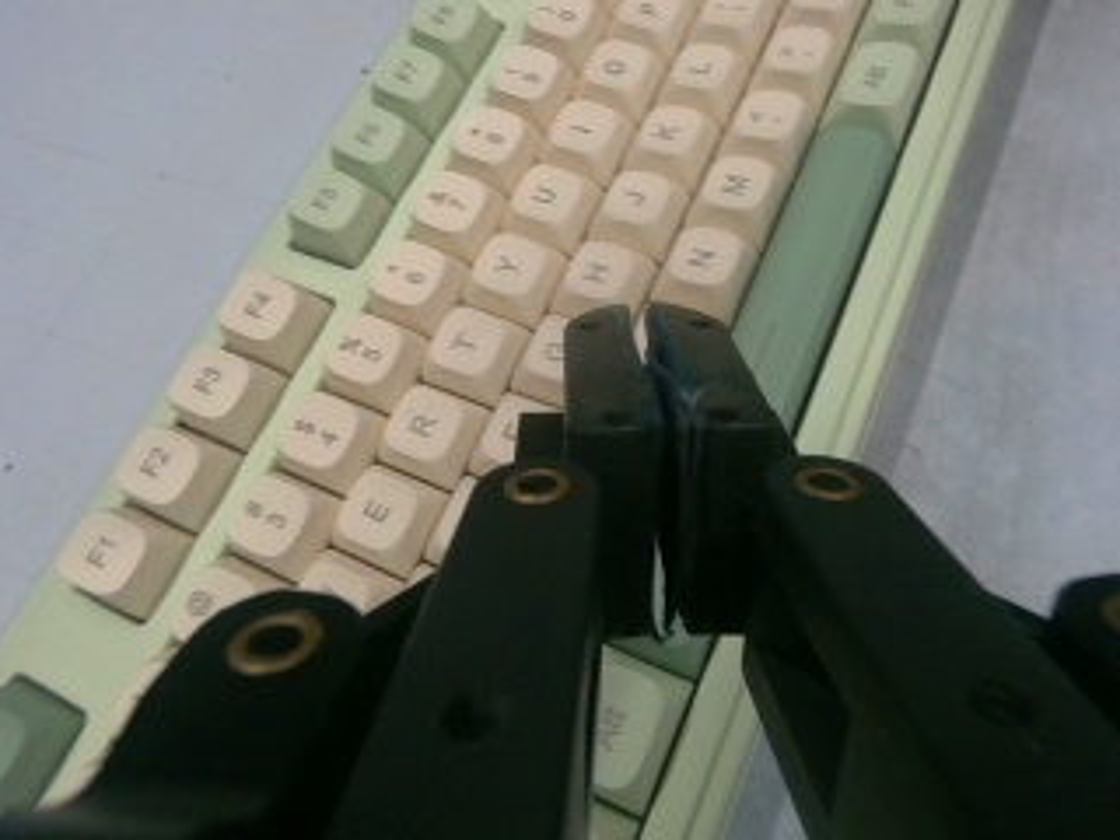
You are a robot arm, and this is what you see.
Q: Looking at the gripper camera image, is one of the letter keys wider than 3 cm? Yes or no?
A: no
Q: Which way should someone move the spacebar so it appears centred left-to-right in the photo, with the camera unchanged?
A: left
Q: The spacebar doesn't move. Which way, right or left, does the letter keys need to travel in the image to reach it?
A: right
